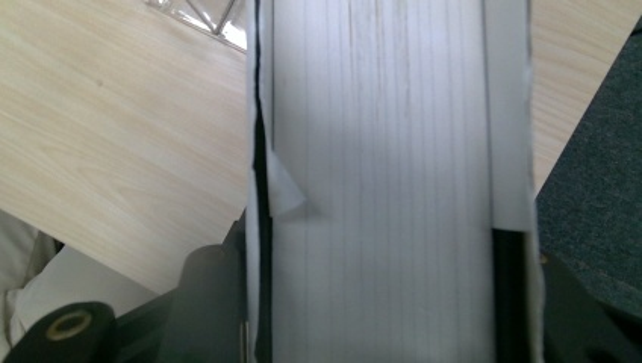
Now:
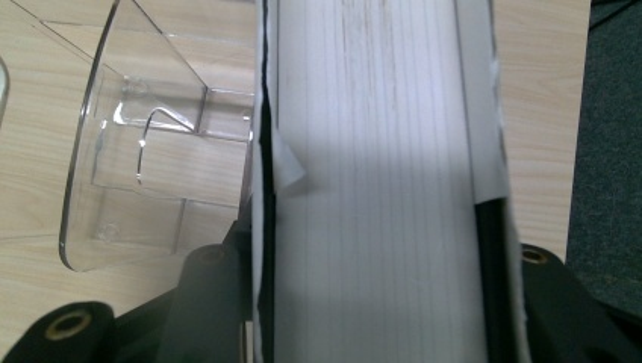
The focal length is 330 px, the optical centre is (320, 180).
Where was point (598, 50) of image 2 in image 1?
out of view
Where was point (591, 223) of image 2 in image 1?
[589, 212]
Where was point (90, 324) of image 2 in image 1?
on the gripper
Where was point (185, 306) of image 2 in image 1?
on the gripper
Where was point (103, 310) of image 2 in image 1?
on the gripper
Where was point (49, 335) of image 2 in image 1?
on the gripper
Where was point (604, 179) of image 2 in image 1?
[621, 176]
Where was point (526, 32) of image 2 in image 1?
out of view
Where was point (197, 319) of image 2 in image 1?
on the gripper
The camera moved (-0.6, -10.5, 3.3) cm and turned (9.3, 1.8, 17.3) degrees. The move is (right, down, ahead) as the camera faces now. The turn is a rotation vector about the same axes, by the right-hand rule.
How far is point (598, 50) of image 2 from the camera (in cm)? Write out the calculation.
In image 1: out of view, so can't triangulate
Estimated depth ≈ 94.8 cm
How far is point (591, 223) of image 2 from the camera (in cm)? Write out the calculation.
In image 1: (589, 212)
Lens distortion: small
Corrected for the turn = (589, 212) rotated by (-9.3, -1.8, -17.3) degrees = (580, 185)
Shift in y = 185 − 223 = -38 px
Pixels from centre = 185 − 180 = 5 px
Depth = (focal length × move down − pixels from centre × move ahead) / shift = (330 × (-10.5) − 5 × 3.3) / (-38) = (-3465 − 16.5) / (-38) = -3481.5 / (-38) = 91.6 cm
